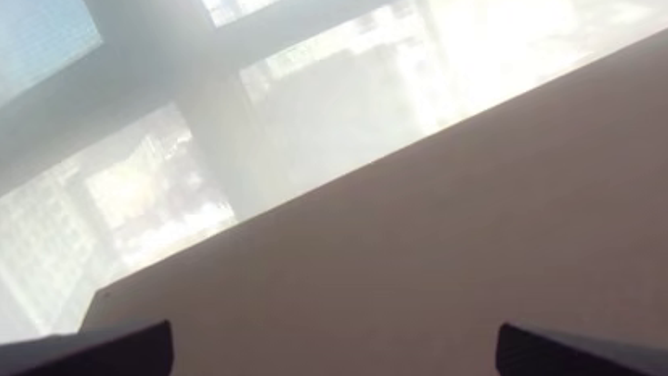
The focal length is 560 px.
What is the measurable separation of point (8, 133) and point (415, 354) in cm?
62.5

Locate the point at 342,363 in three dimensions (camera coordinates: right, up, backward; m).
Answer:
(0.005, -0.090, -0.274)

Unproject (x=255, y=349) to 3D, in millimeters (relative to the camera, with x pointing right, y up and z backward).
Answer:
(-46, -95, -315)

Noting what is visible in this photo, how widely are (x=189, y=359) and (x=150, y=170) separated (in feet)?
1.340

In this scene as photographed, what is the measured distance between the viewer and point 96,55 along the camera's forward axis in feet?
2.083

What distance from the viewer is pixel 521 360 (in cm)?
9.5

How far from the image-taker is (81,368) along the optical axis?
2.85 inches

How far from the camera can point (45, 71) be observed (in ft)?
2.062

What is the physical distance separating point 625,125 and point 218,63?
478 mm

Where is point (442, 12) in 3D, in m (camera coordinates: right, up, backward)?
(0.140, 0.227, -0.684)

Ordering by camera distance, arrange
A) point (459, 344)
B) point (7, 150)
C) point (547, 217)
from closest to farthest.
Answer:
point (459, 344)
point (547, 217)
point (7, 150)

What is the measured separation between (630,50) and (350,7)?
34.1 centimetres

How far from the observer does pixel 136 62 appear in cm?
64.7

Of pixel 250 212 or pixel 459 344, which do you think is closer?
pixel 459 344

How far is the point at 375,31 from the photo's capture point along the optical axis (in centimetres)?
68.2

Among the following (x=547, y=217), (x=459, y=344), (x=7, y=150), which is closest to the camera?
(x=459, y=344)

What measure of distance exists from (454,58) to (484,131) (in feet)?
0.897

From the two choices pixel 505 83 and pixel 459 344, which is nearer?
pixel 459 344

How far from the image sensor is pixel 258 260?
0.416m

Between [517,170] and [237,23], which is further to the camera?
[237,23]

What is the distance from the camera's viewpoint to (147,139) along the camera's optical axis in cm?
67.9

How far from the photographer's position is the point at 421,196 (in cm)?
40.2

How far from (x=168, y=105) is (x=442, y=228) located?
1.450 ft
